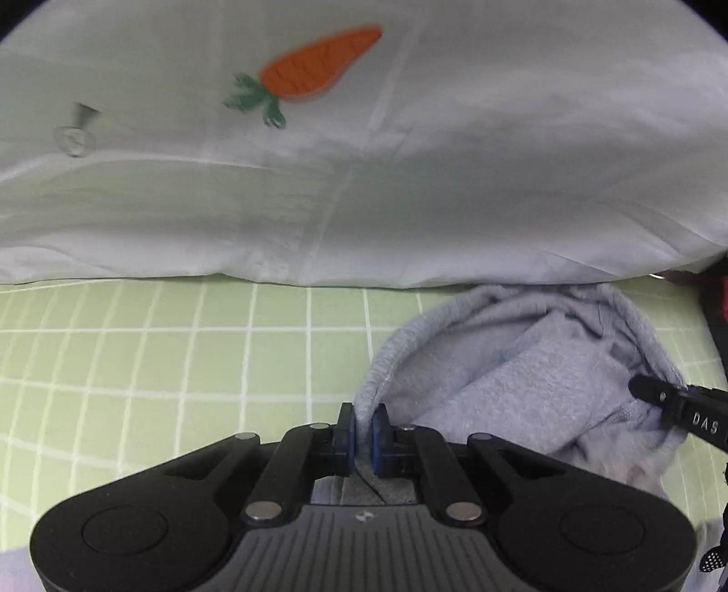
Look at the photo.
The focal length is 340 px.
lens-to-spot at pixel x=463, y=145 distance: 0.149 metres
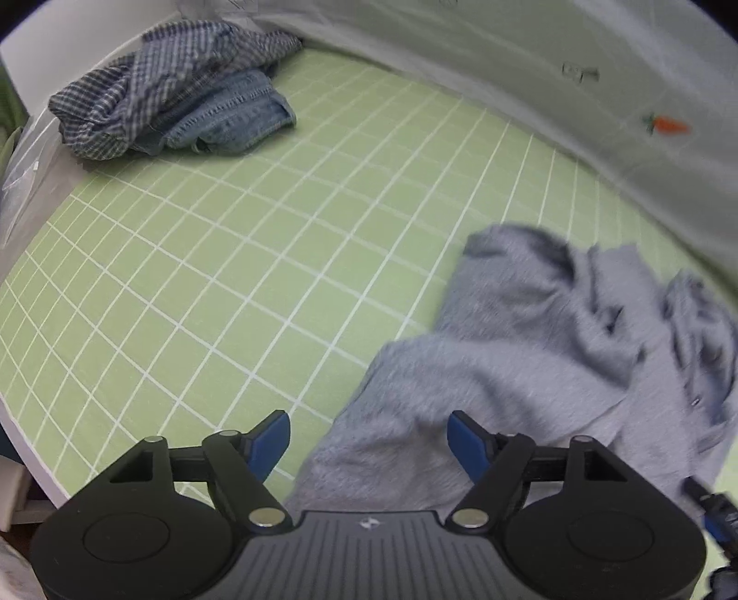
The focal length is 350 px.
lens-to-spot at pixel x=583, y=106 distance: 0.314 metres
